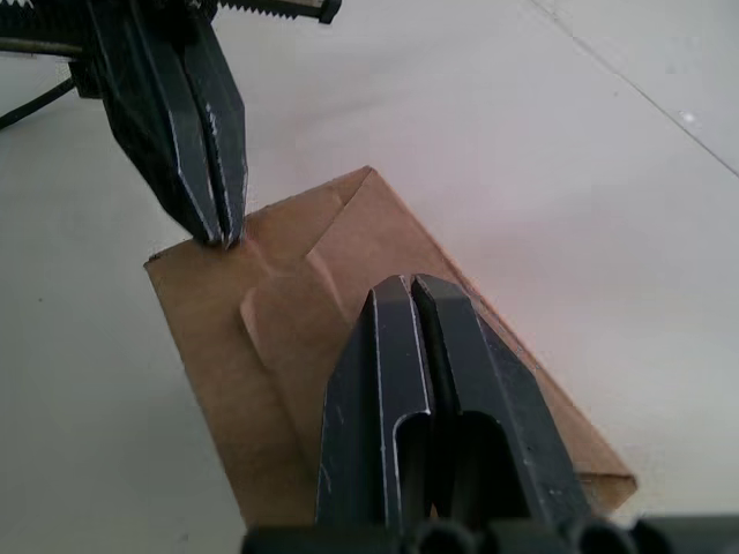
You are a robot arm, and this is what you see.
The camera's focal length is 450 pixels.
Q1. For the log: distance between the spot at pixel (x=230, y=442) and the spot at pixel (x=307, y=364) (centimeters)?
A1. 2

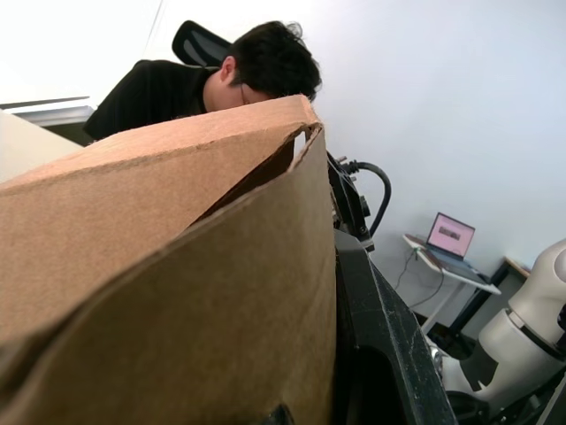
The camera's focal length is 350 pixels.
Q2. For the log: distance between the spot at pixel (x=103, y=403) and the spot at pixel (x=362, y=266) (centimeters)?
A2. 5

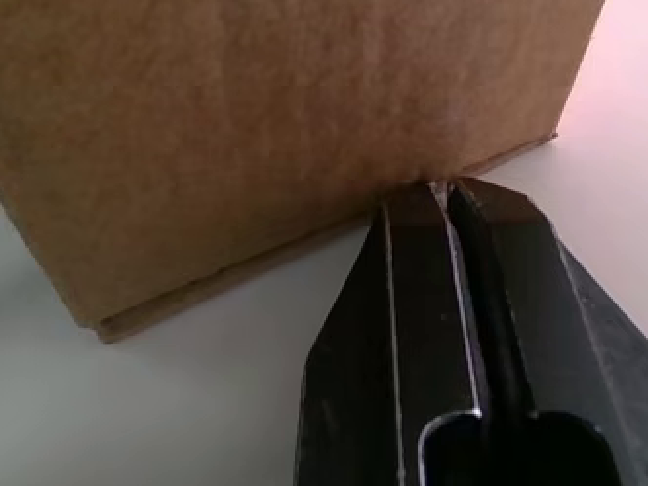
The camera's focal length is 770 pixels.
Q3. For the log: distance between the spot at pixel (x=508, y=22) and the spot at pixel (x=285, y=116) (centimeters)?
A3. 3

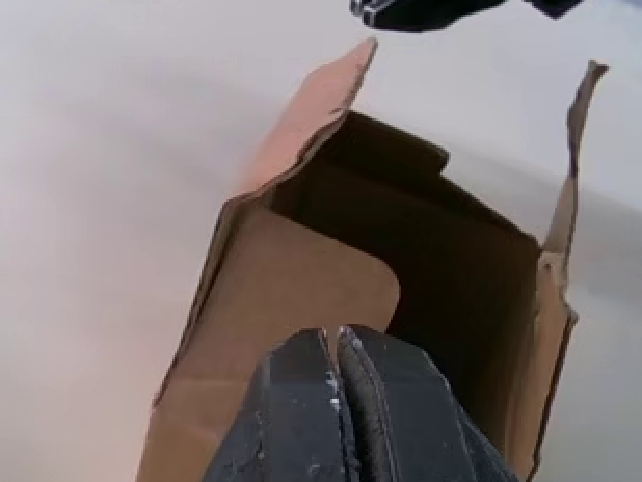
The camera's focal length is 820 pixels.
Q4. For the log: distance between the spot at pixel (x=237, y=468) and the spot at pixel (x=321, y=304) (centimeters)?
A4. 7

